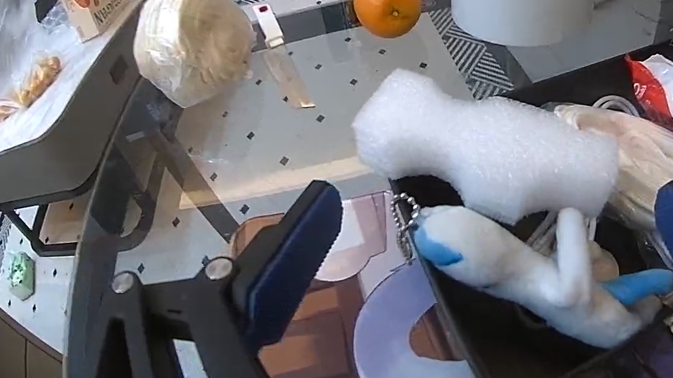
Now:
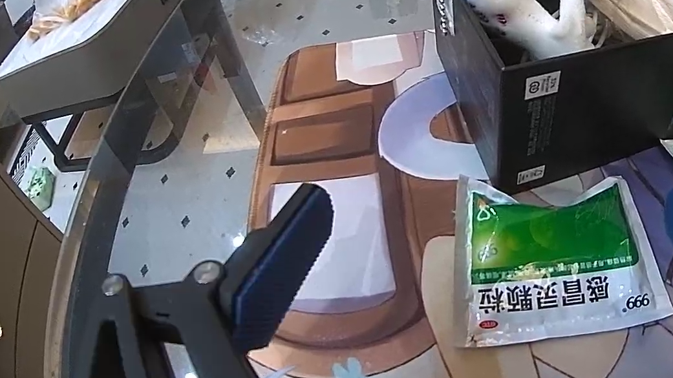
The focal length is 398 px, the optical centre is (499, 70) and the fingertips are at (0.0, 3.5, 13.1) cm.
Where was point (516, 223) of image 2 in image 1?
out of view
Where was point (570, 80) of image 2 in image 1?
[577, 354]
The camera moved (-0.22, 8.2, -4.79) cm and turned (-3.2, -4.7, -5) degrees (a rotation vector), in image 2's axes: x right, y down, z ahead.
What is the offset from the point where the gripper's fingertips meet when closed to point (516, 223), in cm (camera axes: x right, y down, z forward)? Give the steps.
In image 1: out of view, so can't triangulate
Depth ≈ 14.6 cm
Right of the camera ≈ 0.6 cm
Down from the camera ≈ 5.9 cm
Offset = (right, down, depth) - fingertips = (0.6, 5.9, 14.6) - (0.0, 3.5, 13.1) = (0.6, 2.4, 1.5) cm
If I closed now, would that point be between the fingertips? no
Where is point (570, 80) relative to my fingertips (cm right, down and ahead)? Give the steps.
In image 1: (577, 354)
Lens distortion: too large to triangulate
Depth ≈ 13.9 cm
Right of the camera = (x - centre x) × depth / focal length = (570 - 499) × 13.9 / 398 = 2.5 cm
Down from the camera = (y - centre y) × depth / focal length = (80 - 70) × 13.9 / 398 = 0.3 cm
Offset = (right, down, depth) - fingertips = (2.5, 0.3, 13.9) - (0.0, 3.5, 13.1) = (2.5, -3.2, 0.8) cm
If I closed now, would that point be between the fingertips? no
